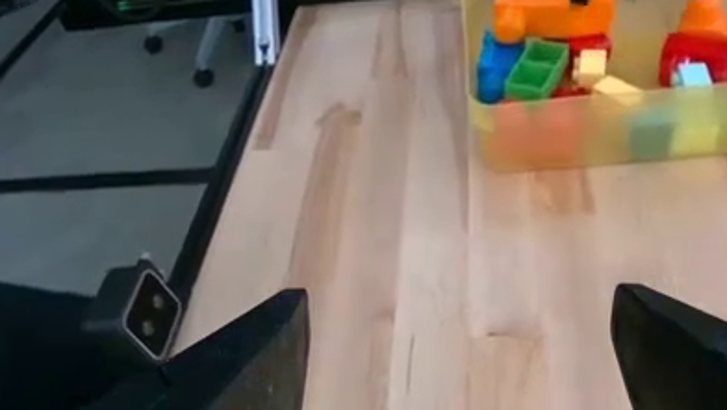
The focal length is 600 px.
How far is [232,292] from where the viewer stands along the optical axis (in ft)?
1.35

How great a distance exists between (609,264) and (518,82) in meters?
0.17

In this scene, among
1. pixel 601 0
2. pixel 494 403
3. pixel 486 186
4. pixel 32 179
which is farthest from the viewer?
pixel 32 179

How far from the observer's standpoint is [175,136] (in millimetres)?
2053

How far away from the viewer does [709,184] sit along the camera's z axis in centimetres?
39.5

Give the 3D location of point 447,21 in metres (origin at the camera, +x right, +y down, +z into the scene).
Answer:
(0.085, -0.183, 0.601)

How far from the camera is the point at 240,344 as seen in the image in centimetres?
8.2

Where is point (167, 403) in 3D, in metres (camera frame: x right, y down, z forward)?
(-0.021, 0.021, 0.066)

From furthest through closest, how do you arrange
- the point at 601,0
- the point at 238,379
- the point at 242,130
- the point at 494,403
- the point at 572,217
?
the point at 242,130
the point at 601,0
the point at 572,217
the point at 494,403
the point at 238,379

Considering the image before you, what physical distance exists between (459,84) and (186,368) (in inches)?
18.87

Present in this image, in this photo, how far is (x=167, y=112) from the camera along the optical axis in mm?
2161

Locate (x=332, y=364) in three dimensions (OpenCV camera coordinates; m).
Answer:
(-0.017, 0.094, 0.358)

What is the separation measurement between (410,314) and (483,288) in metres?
0.05

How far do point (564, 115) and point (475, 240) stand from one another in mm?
102

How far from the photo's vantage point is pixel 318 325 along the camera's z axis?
0.38m

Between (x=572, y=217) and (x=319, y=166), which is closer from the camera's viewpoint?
(x=572, y=217)

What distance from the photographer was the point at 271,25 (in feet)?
1.99

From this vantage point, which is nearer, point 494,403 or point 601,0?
point 494,403

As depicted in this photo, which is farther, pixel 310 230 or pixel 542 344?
pixel 310 230

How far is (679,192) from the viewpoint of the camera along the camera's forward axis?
396 mm

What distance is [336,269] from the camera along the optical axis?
0.41 m

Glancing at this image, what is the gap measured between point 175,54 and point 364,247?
223.6 cm

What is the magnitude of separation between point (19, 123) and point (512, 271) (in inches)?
92.85
